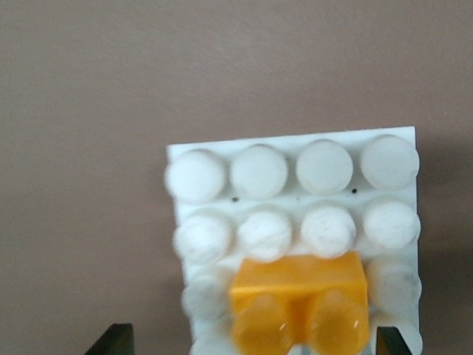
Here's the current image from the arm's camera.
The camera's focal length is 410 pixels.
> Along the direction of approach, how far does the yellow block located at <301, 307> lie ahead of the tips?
0.8 inches
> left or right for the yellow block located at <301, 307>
right
